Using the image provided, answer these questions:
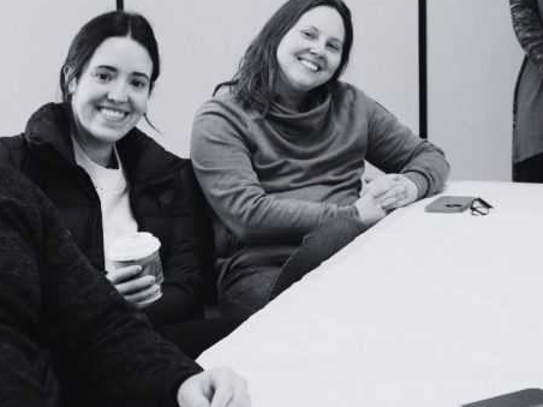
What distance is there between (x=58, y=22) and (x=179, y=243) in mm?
2679

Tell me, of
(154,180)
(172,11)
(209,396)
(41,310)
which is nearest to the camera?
(209,396)

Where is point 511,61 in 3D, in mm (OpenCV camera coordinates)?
(903, -535, 4735)

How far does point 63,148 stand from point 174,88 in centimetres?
257

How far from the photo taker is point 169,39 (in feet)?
16.9

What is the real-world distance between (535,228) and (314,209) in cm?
57

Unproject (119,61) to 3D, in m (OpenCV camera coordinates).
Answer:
(-0.32, -0.30, 2.73)

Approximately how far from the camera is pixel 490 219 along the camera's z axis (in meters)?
2.81

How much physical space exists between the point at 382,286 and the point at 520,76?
7.03ft

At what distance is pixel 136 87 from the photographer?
2.76 m

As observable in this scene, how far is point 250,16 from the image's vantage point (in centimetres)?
507

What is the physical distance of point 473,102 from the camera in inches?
190

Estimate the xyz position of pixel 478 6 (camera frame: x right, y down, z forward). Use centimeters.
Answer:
(78, -74, 474)

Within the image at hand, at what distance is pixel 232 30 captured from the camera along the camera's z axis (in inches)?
200

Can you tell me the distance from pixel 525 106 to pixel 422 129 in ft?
2.97

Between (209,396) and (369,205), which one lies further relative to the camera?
(369,205)

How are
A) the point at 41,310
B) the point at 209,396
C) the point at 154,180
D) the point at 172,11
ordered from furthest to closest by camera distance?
the point at 172,11, the point at 154,180, the point at 41,310, the point at 209,396

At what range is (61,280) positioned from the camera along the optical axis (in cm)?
175

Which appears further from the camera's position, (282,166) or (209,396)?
(282,166)

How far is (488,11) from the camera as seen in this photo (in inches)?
186

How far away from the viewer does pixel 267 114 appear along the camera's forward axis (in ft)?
10.2

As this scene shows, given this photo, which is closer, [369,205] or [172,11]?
[369,205]

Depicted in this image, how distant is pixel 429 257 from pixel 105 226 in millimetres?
711
